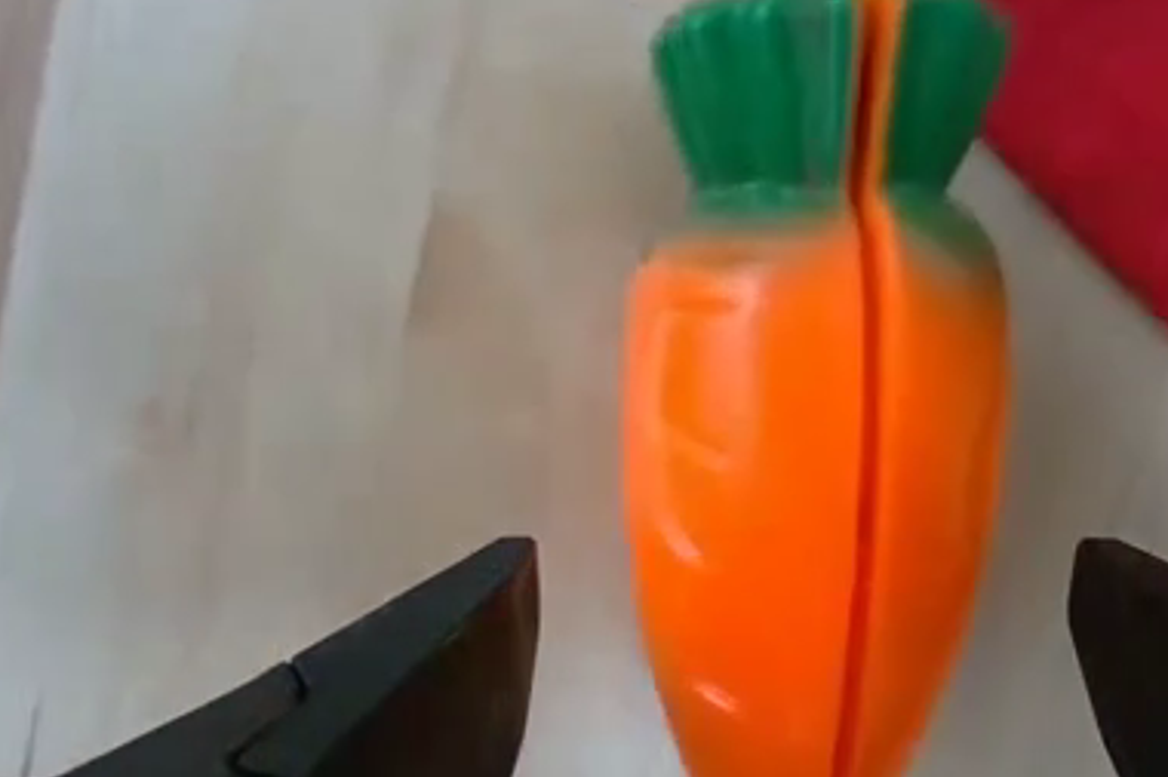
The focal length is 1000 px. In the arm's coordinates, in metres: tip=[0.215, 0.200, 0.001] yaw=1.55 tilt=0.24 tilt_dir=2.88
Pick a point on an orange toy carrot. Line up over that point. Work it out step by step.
Orange toy carrot: at (819, 532)
Going straight down, the gripper lands at: (826, 591)
Offset right in the picture ≈ -0.003 m
Offset up in the picture ≈ 0.012 m
Picture right, in the arm's axes = (cos(yaw), sin(yaw)) = (cos(1.55), sin(1.55)) = (0.021, 1.000)
Picture up, in the arm's axes = (-sin(yaw), cos(yaw)) = (-1.000, 0.021)
Move = offset right · picture right + offset up · picture up = -0.003 · (0.021, 1.000) + 0.012 · (-1.000, 0.021) = (-0.012, -0.003) m
Goal = tip + move = (0.215, 0.200) + (-0.012, -0.003) = (0.203, 0.197) m
Distance to move = √((-0.012)² + (-0.003)²) = 0.012 m
Lined up before the move (within 0.02 m)? 0.012 < 0.02, so yes
